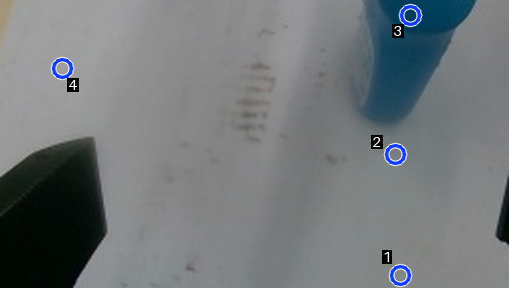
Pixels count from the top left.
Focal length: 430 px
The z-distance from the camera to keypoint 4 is 16.2 inches.
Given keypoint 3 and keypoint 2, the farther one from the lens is keypoint 2.
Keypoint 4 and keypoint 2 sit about 12.4 inches from each other.
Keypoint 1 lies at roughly 13.0 inches from the camera.
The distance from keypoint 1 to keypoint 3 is 8.1 inches.
